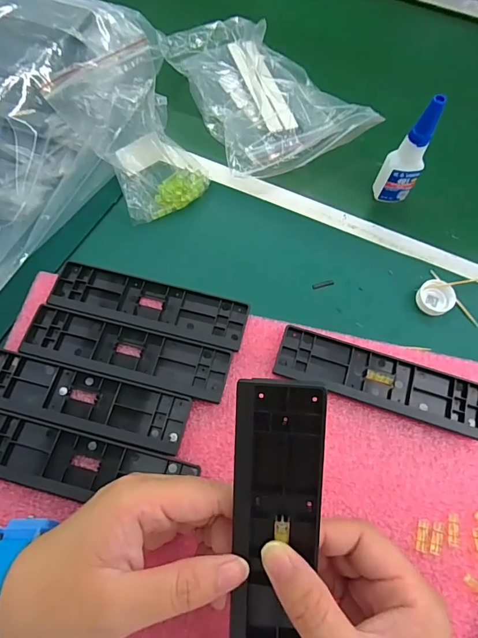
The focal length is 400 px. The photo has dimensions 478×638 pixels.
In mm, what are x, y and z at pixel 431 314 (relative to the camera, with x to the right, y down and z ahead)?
(171, -4, 358)

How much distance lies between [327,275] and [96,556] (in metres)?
0.28

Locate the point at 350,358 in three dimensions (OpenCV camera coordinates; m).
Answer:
(0.088, 0.031, 0.317)

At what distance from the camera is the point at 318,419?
0.19m

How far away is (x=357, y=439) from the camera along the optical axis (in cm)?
29.8

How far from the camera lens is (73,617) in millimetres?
178

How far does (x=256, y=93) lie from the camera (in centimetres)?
46.4

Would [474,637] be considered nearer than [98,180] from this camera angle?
Yes

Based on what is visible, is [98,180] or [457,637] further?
[98,180]

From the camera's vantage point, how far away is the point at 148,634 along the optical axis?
0.815ft

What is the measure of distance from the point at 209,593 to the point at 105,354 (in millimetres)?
183

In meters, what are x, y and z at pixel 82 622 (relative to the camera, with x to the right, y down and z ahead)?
(-0.069, 0.133, 0.177)

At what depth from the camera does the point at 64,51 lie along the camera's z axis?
0.38 metres

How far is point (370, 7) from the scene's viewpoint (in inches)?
24.08

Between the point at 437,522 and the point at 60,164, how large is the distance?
43.9cm

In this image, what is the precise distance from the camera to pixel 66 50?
1.237 ft

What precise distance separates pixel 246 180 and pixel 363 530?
1.062 ft

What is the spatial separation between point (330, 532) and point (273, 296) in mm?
205

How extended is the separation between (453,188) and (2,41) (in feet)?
1.61

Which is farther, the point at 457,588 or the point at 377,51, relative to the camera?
the point at 377,51

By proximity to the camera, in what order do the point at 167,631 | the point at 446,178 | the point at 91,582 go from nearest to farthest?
the point at 91,582, the point at 167,631, the point at 446,178

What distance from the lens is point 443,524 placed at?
276mm

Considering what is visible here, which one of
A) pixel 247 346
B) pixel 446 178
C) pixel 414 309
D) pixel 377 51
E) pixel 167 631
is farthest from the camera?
pixel 377 51
